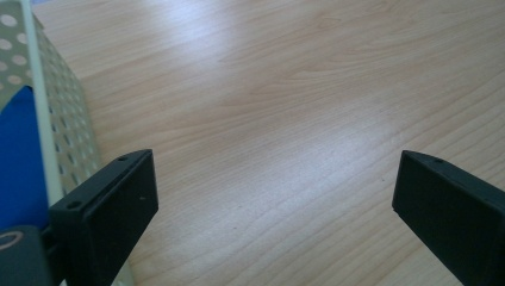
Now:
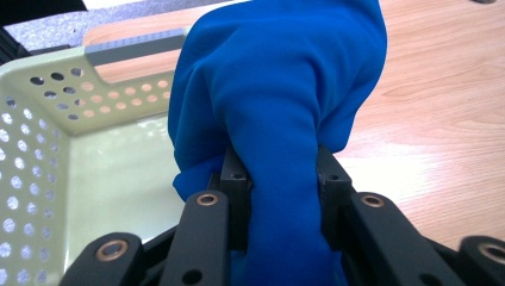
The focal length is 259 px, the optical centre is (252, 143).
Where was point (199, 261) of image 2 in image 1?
on the gripper
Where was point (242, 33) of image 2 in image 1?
out of view
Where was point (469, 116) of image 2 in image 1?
[304, 67]
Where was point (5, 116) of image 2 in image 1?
out of view
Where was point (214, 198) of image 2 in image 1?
on the gripper
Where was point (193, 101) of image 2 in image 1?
out of view
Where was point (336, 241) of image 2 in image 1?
on the gripper
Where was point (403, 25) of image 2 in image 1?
out of view
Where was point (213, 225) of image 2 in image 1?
on the gripper
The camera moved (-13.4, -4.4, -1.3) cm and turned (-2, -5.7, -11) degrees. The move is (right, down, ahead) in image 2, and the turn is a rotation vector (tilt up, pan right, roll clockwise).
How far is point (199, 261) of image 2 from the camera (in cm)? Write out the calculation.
In image 1: it moves with the camera, so can't triangulate
Estimated depth ≈ 5.1 cm
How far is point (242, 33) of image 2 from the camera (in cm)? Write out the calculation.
In image 1: out of view, so can't triangulate
Estimated depth ≈ 8.9 cm
